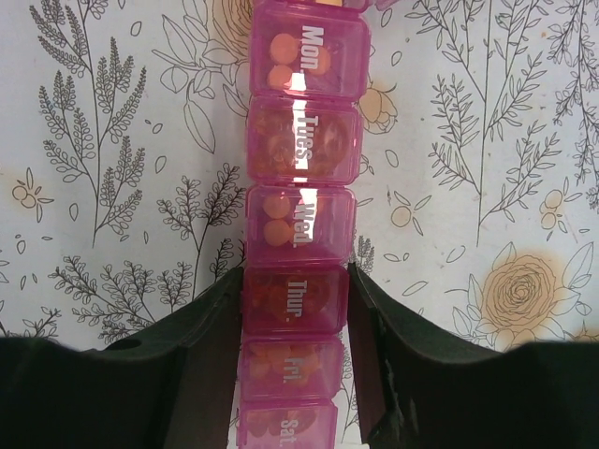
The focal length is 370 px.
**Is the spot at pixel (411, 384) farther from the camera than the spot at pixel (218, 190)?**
no

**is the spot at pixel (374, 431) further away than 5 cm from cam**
yes

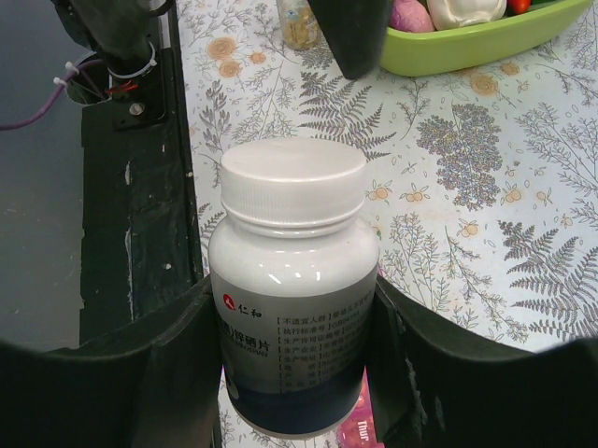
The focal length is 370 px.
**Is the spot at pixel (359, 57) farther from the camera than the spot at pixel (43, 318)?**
no

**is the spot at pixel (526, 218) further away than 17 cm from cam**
yes

